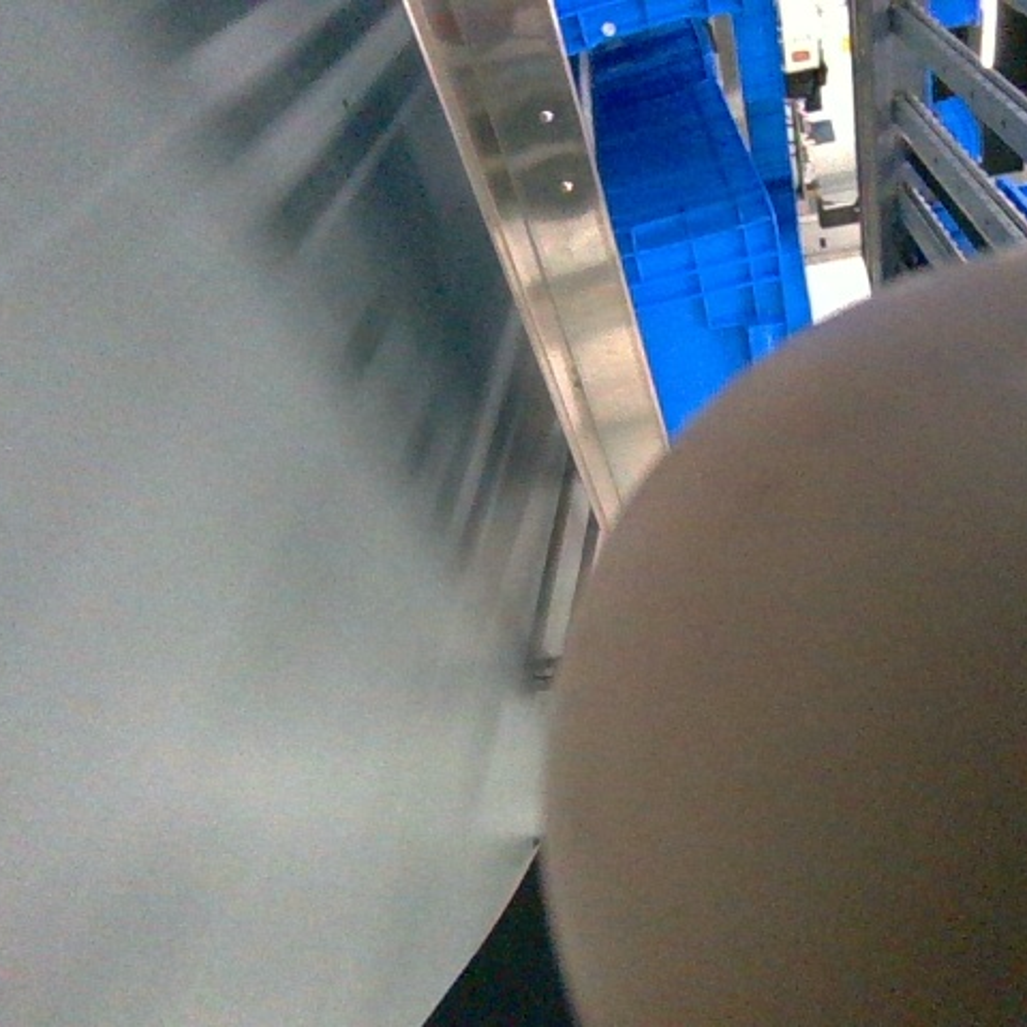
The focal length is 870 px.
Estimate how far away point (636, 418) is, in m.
0.883
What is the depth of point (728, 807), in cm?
7.2
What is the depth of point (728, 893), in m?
0.070
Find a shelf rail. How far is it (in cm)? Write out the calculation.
Pixel: (542, 238)
Opposite edges: (504, 265), (611, 228)
Span in the image = √((611 - 504)² + (265 - 228)²) = 113 px
Actual span ≈ 9.8 cm
Distance = focal length · actual span / span in the image = 870 · 9.8 / 113 = 75.5 cm
